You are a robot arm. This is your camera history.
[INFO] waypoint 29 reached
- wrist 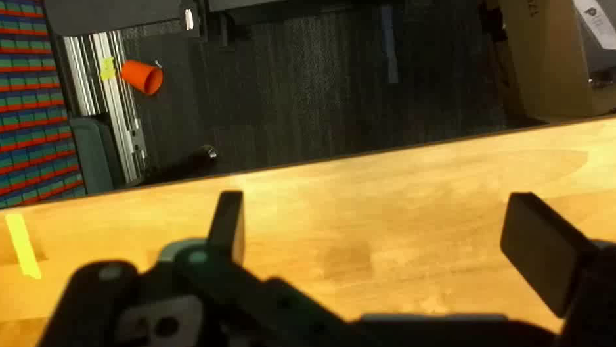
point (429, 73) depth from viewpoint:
125.9 centimetres.
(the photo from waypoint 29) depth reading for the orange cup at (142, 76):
127.1 centimetres.
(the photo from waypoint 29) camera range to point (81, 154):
123.9 centimetres.
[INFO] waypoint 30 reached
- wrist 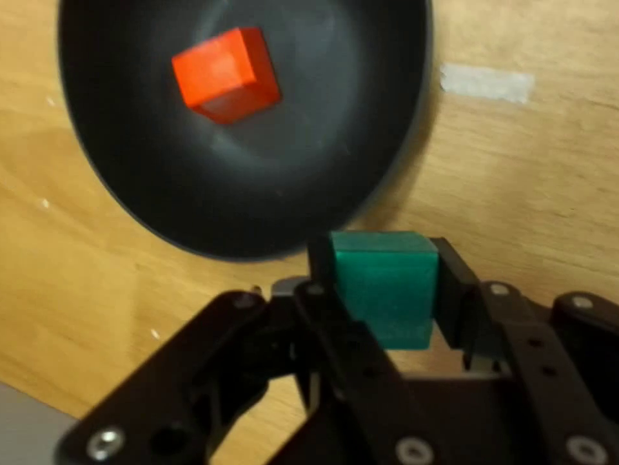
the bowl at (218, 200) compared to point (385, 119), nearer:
Point (385, 119).
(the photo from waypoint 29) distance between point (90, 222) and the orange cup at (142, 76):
78.0 centimetres.
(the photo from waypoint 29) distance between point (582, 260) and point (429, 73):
119.2 centimetres.
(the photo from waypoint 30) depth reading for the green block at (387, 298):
15.0 centimetres.
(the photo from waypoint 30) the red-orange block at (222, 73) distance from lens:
21.6 centimetres.
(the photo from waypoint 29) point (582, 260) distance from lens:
12.6 centimetres.
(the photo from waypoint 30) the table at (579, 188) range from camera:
22.1 centimetres.
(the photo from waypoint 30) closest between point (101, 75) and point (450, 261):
Point (450, 261).
